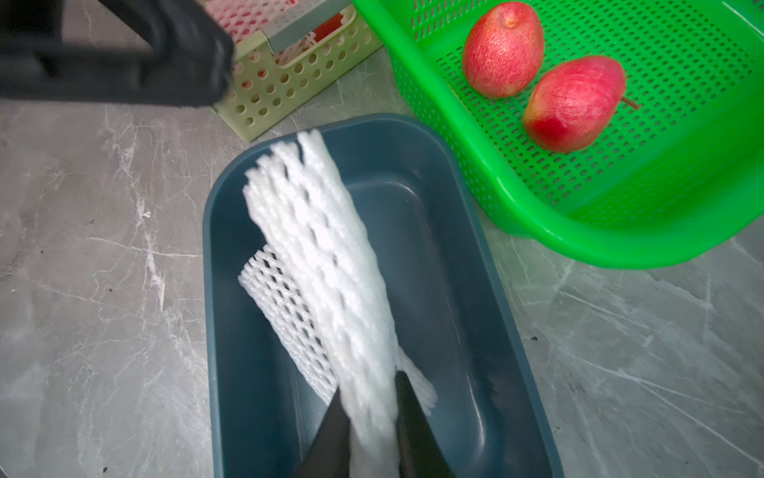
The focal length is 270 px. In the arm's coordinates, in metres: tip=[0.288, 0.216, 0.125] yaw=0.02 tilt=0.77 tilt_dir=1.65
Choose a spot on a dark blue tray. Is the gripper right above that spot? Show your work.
Dark blue tray: pixel (399, 168)
Spot straight below the gripper: (375, 386)
Gap right in the image ~ 0.014 m
Gap up in the image ~ 0.135 m
Image right, in the arm's axes = (cos(yaw), sin(yaw)) = (cos(0.02), sin(0.02)) = (1.000, 0.020)
Image up, in the arm's axes = (-sin(yaw), cos(yaw)) = (-0.020, 1.000)
Move = gap right * image right + gap up * image up = 0.014 * (1.000, 0.020) + 0.135 * (-0.020, 1.000) = (0.011, 0.135) m
Target = tip + move = (0.288, 0.216) + (0.011, 0.135) = (0.299, 0.351) m
Length of the move = sqrt(0.011**2 + 0.135**2) = 0.135 m
Lined up (within 0.02 m)? 0.135 >= 0.02, so no
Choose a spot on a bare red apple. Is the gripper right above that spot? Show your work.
Bare red apple: pixel (502, 55)
Spot straight below the gripper: (375, 386)
Gap right in the image ~ 0.093 m
Gap up in the image ~ 0.204 m
Image right, in the arm's axes = (cos(yaw), sin(yaw)) = (cos(0.02), sin(0.02)) = (1.000, 0.020)
Image up, in the arm's axes = (-sin(yaw), cos(yaw)) = (-0.020, 1.000)
Move = gap right * image right + gap up * image up = 0.093 * (1.000, 0.020) + 0.204 * (-0.020, 1.000) = (0.089, 0.206) m
Target = tip + move = (0.288, 0.216) + (0.089, 0.206) = (0.377, 0.422) m
Length of the move = sqrt(0.089**2 + 0.206**2) = 0.224 m
Lined up (within 0.02 m)? 0.224 >= 0.02, so no
